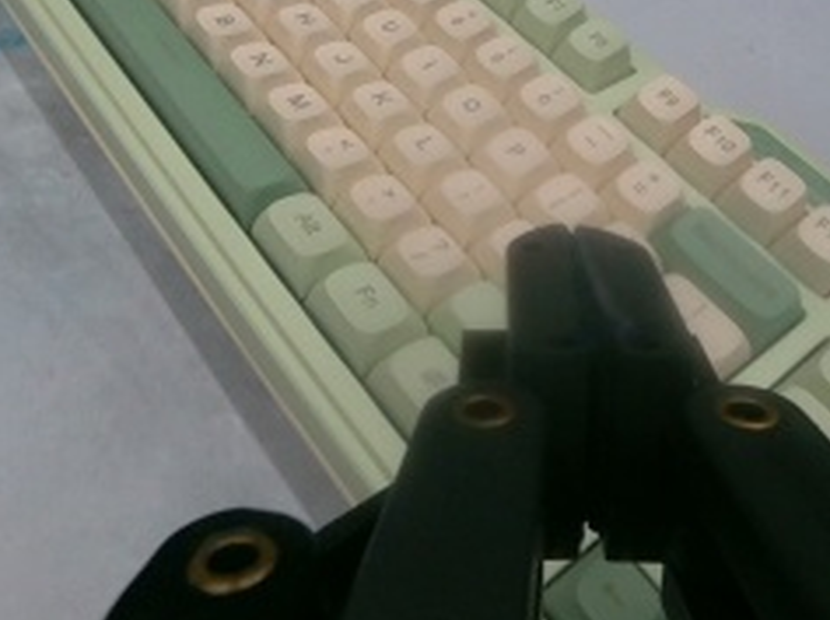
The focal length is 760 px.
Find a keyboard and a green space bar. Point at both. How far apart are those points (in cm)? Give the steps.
Keyboard: at (365, 103), depth ≈ 19.6 cm
Green space bar: at (250, 173), depth ≈ 17.6 cm
Offset in the image plane ≈ 3.1 cm
Depth offset = 19.6 - 17.6 = 2.0 cm
Total distance = √(offset in the image plane² + depth offset²) = √(3.1² + 2.0²) = 3.7 cm
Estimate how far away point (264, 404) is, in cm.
17.2
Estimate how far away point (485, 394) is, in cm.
7.2
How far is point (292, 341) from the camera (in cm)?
16.0
